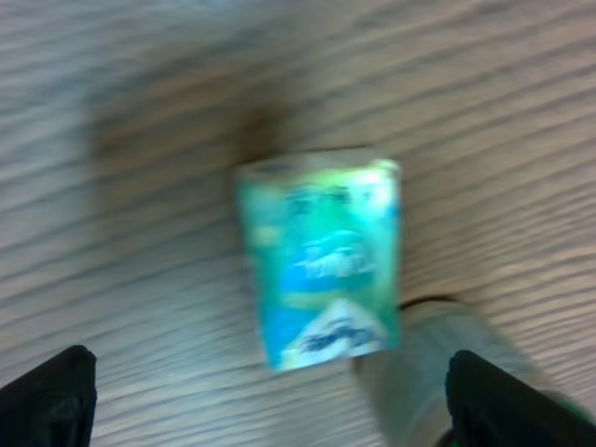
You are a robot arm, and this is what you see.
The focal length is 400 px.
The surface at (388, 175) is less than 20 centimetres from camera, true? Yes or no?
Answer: Yes.
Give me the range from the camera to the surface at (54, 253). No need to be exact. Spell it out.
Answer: Fourteen centimetres.
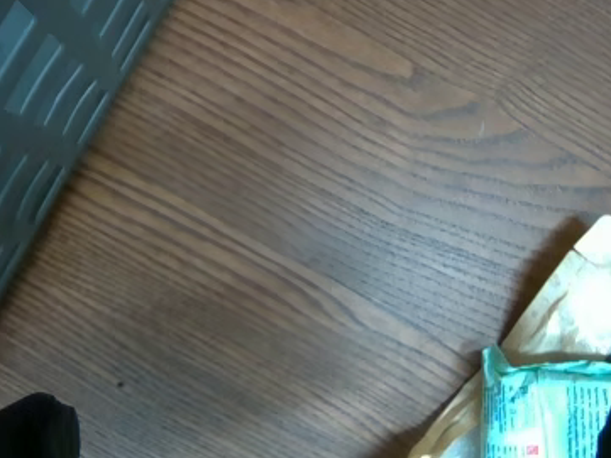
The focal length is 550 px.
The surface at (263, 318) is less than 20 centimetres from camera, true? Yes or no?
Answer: No.
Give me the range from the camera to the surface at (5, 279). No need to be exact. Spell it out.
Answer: Twenty-six centimetres.
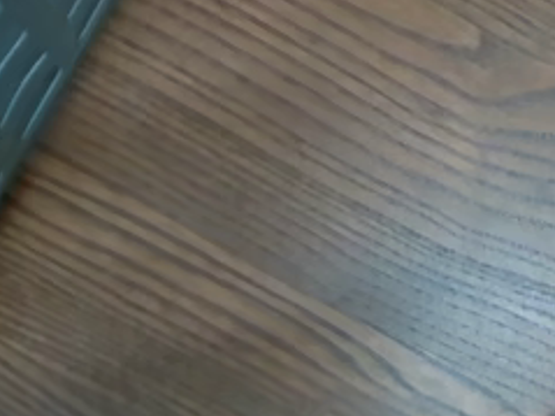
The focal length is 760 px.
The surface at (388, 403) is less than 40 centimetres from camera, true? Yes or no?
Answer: Yes.
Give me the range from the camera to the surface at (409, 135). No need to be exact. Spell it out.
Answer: Twenty-nine centimetres.
